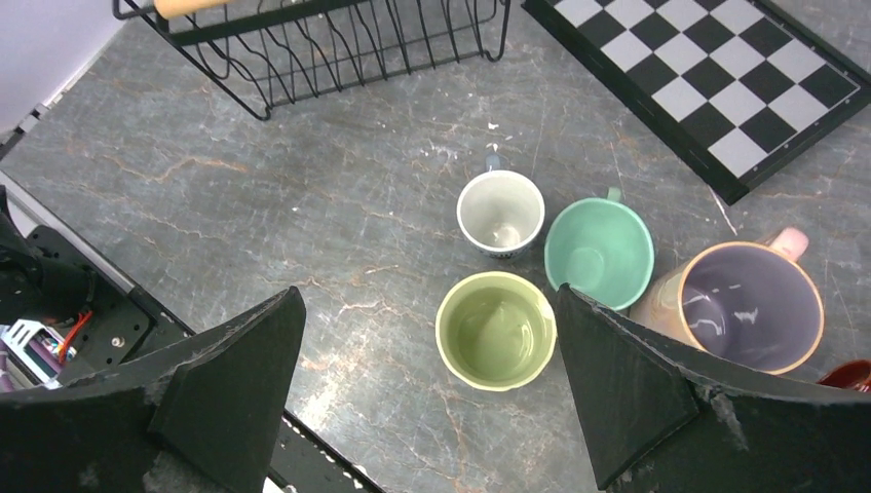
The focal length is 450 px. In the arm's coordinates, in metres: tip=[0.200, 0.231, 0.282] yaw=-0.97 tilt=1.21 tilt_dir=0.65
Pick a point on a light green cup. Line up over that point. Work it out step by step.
Light green cup: at (496, 329)
Where the gripper would land: (471, 359)
Gap right in the picture ~ 0.023 m
Gap up in the picture ~ 0.027 m
Picture right, in the arm's axes = (cos(yaw), sin(yaw)) = (cos(-0.97), sin(-0.97)) = (0.565, -0.825)
Picture up, in the arm's axes = (-sin(yaw), cos(yaw)) = (0.825, 0.565)
Move = gap right * picture right + gap up * picture up = 0.023 * (0.565, -0.825) + 0.027 * (0.825, 0.565) = (0.035, -0.004) m
New position = tip + move = (0.200, 0.231) + (0.035, -0.004) = (0.235, 0.227) m
Distance to move = sqrt(0.035**2 + (-0.004)**2) = 0.035 m
Lined up to begin with (within 0.02 m)? 0.035 >= 0.02, so no
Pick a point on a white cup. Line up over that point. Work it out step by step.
White cup: at (500, 211)
Where the gripper would land: (471, 359)
Gap right in the picture ~ 0.031 m
Gap up in the picture ~ 0.129 m
Picture right, in the arm's axes = (cos(yaw), sin(yaw)) = (cos(-0.97), sin(-0.97)) = (0.565, -0.825)
Picture up, in the arm's axes = (-sin(yaw), cos(yaw)) = (0.825, 0.565)
Move = gap right * picture right + gap up * picture up = 0.031 * (0.565, -0.825) + 0.129 * (0.825, 0.565) = (0.124, 0.047) m
New position = tip + move = (0.200, 0.231) + (0.124, 0.047) = (0.324, 0.278) m
Distance to move = sqrt(0.124**2 + 0.047**2) = 0.133 m
Lined up to begin with (within 0.02 m)? 0.133 >= 0.02, so no
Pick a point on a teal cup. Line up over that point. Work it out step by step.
Teal cup: at (599, 252)
Where the gripper would land: (471, 359)
Gap right in the picture ~ 0.121 m
Gap up in the picture ~ 0.095 m
Picture right, in the arm's axes = (cos(yaw), sin(yaw)) = (cos(-0.97), sin(-0.97)) = (0.565, -0.825)
Picture up, in the arm's axes = (-sin(yaw), cos(yaw)) = (0.825, 0.565)
Move = gap right * picture right + gap up * picture up = 0.121 * (0.565, -0.825) + 0.095 * (0.825, 0.565) = (0.147, -0.046) m
New position = tip + move = (0.200, 0.231) + (0.147, -0.046) = (0.347, 0.185) m
Distance to move = sqrt(0.147**2 + (-0.046)**2) = 0.154 m
Lined up to begin with (within 0.02 m)? 0.154 >= 0.02, so no
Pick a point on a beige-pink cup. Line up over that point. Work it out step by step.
Beige-pink cup: at (745, 306)
Where the gripper would land: (471, 359)
Gap right in the picture ~ 0.216 m
Gap up in the picture ~ 0.034 m
Picture right, in the arm's axes = (cos(yaw), sin(yaw)) = (cos(-0.97), sin(-0.97)) = (0.565, -0.825)
Picture up, in the arm's axes = (-sin(yaw), cos(yaw)) = (0.825, 0.565)
Move = gap right * picture right + gap up * picture up = 0.216 * (0.565, -0.825) + 0.034 * (0.825, 0.565) = (0.150, -0.159) m
New position = tip + move = (0.200, 0.231) + (0.150, -0.159) = (0.350, 0.072) m
Distance to move = sqrt(0.150**2 + (-0.159)**2) = 0.219 m
Lined up to begin with (within 0.02 m)? 0.219 >= 0.02, so no
